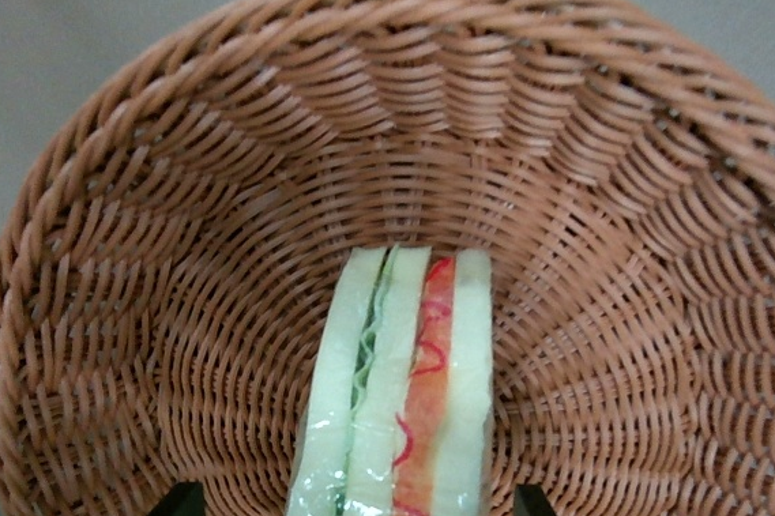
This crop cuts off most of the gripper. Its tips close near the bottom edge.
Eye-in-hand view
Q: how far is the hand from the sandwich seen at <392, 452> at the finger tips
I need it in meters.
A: 0.032 meters.
